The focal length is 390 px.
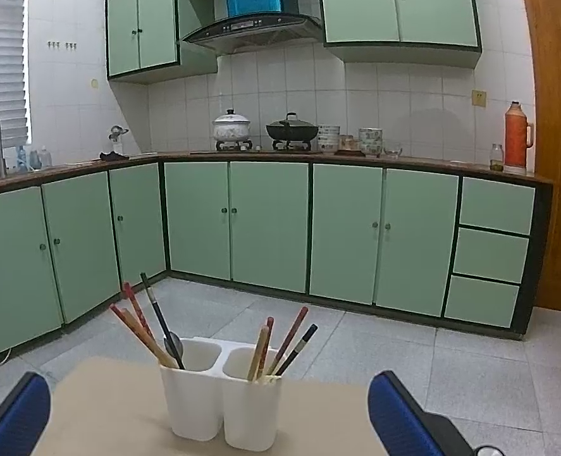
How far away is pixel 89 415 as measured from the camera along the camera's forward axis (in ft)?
1.54

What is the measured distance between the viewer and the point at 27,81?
183.1 centimetres

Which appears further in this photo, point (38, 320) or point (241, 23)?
point (241, 23)

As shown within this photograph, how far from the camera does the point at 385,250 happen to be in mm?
1848

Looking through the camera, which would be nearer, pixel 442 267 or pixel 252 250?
pixel 442 267

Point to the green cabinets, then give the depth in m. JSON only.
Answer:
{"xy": [272, 222], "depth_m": 2.066}

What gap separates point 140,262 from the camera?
2159 millimetres

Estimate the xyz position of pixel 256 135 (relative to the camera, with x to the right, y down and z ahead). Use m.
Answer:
(-0.147, -0.621, 2.553)

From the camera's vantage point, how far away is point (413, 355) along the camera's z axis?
1568 mm

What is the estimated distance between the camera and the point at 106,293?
1.89 meters

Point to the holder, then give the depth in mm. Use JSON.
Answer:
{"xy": [221, 406], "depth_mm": 435}

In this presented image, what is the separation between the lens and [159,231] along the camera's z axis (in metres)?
2.31

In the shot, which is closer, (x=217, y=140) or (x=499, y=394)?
(x=499, y=394)

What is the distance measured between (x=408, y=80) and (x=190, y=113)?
1532mm

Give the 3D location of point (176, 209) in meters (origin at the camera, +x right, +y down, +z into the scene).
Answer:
(-0.620, -0.120, 2.290)

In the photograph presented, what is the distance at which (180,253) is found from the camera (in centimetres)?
235.3

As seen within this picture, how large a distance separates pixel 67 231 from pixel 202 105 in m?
1.44

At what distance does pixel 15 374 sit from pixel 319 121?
2.15 metres

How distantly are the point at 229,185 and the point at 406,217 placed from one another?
94.7 centimetres
